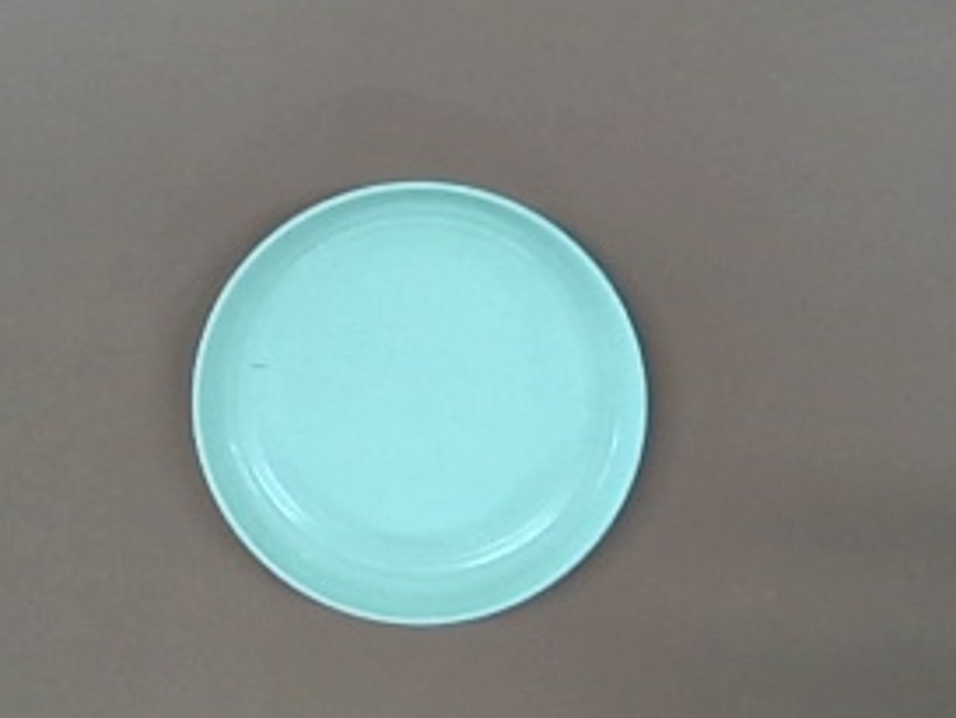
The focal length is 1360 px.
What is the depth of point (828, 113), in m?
0.59
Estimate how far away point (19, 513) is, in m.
0.64
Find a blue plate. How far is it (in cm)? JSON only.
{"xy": [418, 362], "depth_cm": 61.0}
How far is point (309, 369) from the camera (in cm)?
61.2
